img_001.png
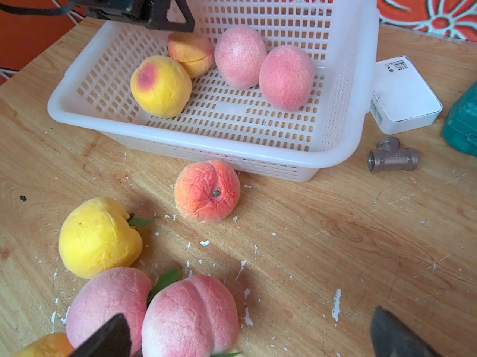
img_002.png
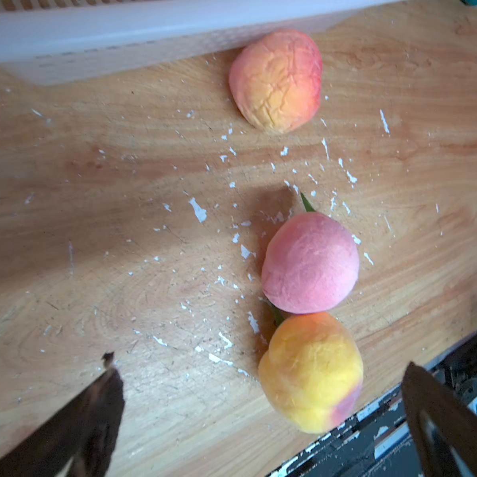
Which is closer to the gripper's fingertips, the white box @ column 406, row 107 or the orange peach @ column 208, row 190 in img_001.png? The orange peach
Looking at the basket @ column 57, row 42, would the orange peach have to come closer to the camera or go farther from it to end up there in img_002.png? Closer
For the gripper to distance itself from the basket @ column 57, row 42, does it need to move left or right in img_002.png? Right
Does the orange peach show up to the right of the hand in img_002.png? Yes
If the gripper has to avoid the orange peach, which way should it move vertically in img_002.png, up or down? Down
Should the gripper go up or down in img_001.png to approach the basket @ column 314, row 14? Up
